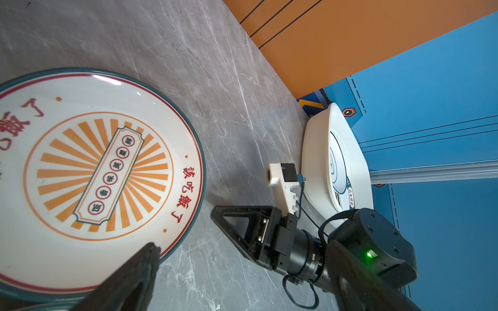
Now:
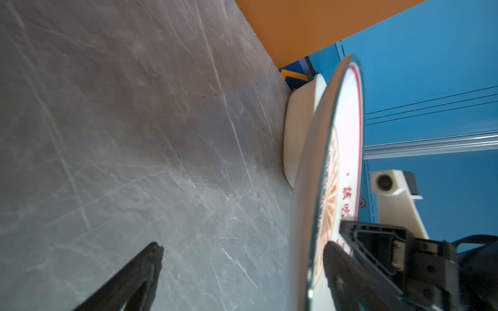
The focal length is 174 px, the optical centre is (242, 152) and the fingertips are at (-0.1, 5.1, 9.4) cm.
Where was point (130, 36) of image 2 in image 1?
[192, 85]
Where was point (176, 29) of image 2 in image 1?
[219, 77]
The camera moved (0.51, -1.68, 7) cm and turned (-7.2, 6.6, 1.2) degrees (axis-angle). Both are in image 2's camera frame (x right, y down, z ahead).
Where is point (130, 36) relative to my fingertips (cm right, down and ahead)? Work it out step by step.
Same point in image 1: (192, 85)
Lens distortion: small
With the camera's turn undone = (192, 85) rotated by (7.2, -6.6, -1.2) degrees = (164, 56)
Parallax in x = 164 − 130 = 34 px
Pixels from centre = 164 − 242 = -78 px
Depth = (focal length × move right − pixels from centre × move ahead) / parallax = (174 × 0.51 − (-78) × 7) / 34 = (88.74 − (-546)) / 34 = 634.74 / 34 = 18.7 cm
Right of the camera ≈ -12.1 cm
Down from the camera ≈ -11.7 cm
From the fingertips = (right, down, depth) − fingertips = (-12.1, -11.7, 18.7) − (-0.1, 5.1, 9.4) = (-12.0, -16.8, 9.3) cm
If I closed now, would that point be between the fingertips? no
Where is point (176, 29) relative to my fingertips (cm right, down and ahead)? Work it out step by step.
Same point in image 1: (219, 77)
Lens distortion: small
With the camera's turn undone = (219, 77) rotated by (7.2, -6.6, -1.2) degrees = (194, 48)
Parallax in y = 48 − 29 = 19 px
Pixels from centre = 48 − 152 = -104 px
Depth = (focal length × move down − pixels from centre × move ahead) / parallax = (174 × (-1.68) − (-104) × 7) / 19 = (-292.32 − (-728)) / 19 = 435.68 / 19 = 22.9 cm
Right of the camera ≈ -8.7 cm
Down from the camera ≈ -15.1 cm
From the fingertips = (right, down, depth) − fingertips = (-8.7, -15.1, 22.9) − (-0.1, 5.1, 9.4) = (-8.6, -20.2, 13.5) cm
If I closed now, would that point be between the fingertips? no
